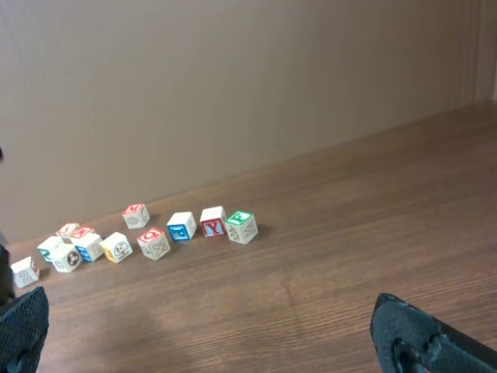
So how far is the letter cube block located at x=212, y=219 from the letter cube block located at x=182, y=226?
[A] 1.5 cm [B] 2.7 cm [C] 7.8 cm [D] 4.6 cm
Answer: D
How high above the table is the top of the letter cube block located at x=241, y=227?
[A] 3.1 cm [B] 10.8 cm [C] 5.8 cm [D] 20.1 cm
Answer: A
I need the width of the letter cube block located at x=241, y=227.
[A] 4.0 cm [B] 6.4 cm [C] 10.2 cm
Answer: A
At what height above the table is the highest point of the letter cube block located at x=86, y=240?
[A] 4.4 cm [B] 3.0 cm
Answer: B
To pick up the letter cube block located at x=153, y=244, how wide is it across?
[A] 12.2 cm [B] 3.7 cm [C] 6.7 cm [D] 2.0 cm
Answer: B
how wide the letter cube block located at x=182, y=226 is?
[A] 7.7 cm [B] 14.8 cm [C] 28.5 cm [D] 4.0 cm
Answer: D
